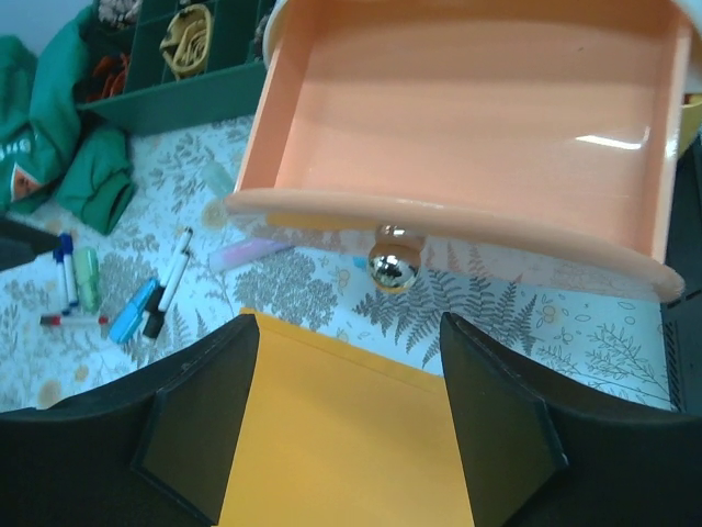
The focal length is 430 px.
Q: Report the point-to-point distance between point (656,232) and the metal knob located at (393,261).
1) 10 cm
2) 6 cm
A: 1
Q: Does the metal knob located at (393,261) lie beyond 30 cm of the camera?
1) No
2) Yes
A: 1
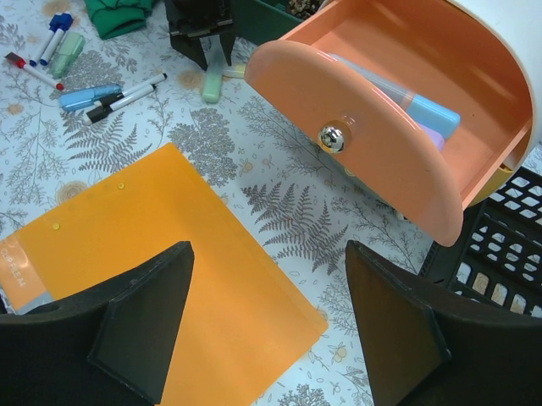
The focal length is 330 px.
Q: Report the point-to-point distance between point (304,359) and the open drawer located at (364,152).
1) 24 cm
2) 51 cm
A: 1
Q: Does the open drawer located at (364,152) lie beyond 10 cm of the camera?
1) Yes
2) No
A: 1
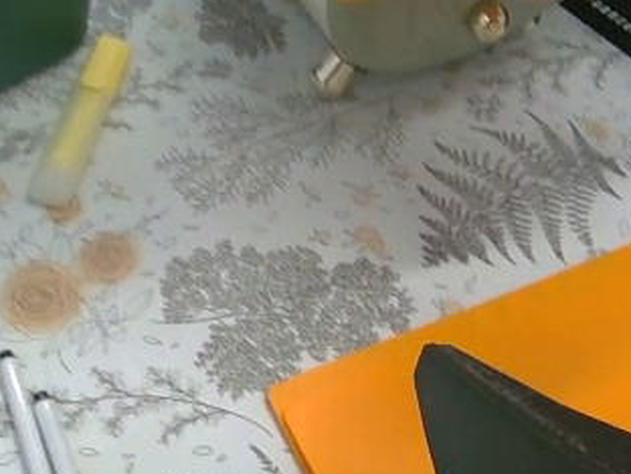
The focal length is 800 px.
Q: Report the point-to-point distance between point (439,266) and point (1,464).
1) 16 cm
2) 57 cm
3) 25 cm
4) 38 cm
A: 3
Q: Does point (94,112) lie beyond 30 cm of the camera?
1) Yes
2) No
A: 1
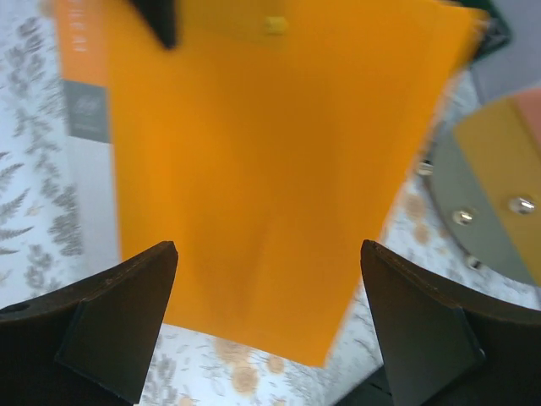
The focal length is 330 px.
Q: Report the point-to-point distance between point (89,96) and the folder located at (270,152).
1) 23 cm
2) 14 cm
A: 2
Q: Does the folder located at (270,152) lie beyond 30 cm of the camera?
1) No
2) Yes
A: 1
